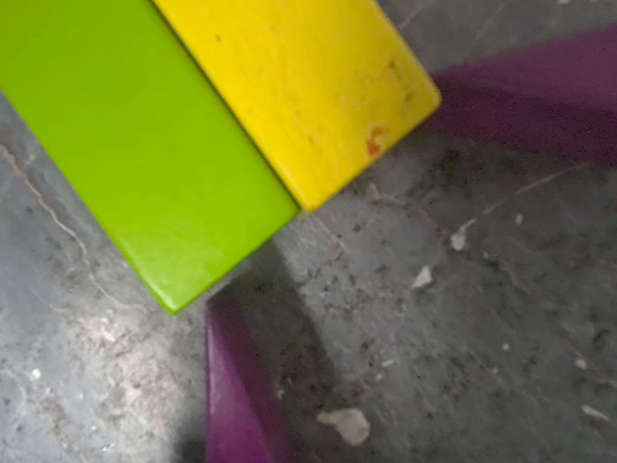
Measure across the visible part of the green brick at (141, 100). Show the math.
Real size ≈ 2.8 cm
Edge pixels: (56, 164), (194, 62)
Size in pixels = √((194 - 56)² + (164 - 62)²) = 172 px
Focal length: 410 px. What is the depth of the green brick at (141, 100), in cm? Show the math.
Distance = focal length × real size / size in pixels = 410 × 2.8 / 172 = 6.7 cm
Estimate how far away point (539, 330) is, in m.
0.101
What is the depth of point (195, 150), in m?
0.070
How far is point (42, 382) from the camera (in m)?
0.101
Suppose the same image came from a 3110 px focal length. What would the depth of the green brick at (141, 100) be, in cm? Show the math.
Distance = focal length × real size / size in pixels = 3110 × 2.8 / 172 = 50.6 cm
